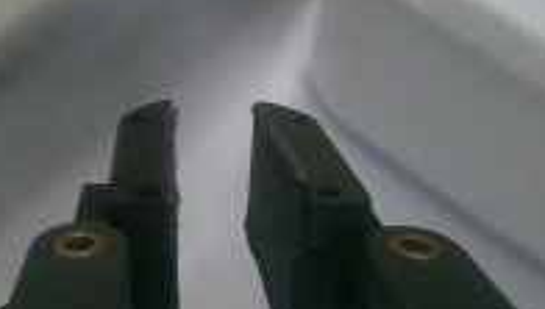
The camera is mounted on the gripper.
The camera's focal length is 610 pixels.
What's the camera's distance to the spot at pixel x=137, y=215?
3 inches.
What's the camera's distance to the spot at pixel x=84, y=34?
7 inches.
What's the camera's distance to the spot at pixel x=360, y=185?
3 inches.
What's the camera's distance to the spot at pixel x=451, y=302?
3 inches.
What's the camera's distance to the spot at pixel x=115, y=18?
7 inches.
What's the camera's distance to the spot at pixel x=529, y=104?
7 inches.
